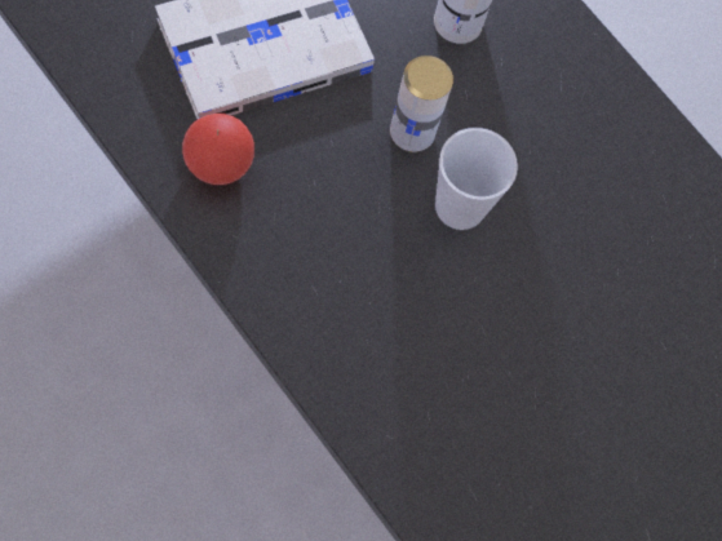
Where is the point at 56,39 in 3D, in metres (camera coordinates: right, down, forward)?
(-0.349, -0.265, 1.395)

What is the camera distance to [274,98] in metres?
1.387

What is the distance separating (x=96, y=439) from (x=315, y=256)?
0.698 metres

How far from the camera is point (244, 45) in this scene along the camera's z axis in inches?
54.46

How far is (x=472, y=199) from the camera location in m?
1.252

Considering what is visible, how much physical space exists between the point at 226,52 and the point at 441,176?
0.990 ft

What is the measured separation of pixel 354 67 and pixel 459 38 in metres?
0.138

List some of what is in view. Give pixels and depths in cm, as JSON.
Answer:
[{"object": "can", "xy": [420, 102], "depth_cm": 127.4}, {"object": "book", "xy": [264, 39], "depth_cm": 138.9}, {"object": "cup", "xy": [473, 174], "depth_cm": 135.4}]

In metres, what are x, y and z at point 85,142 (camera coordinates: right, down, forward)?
(-0.460, -0.214, 2.035)

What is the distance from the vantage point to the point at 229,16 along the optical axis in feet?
4.576

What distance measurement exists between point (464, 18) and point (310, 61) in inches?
7.31

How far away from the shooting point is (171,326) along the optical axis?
1.938 meters

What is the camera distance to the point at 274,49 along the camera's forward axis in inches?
54.53

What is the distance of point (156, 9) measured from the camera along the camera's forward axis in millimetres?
1389

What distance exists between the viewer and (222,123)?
1.301 metres
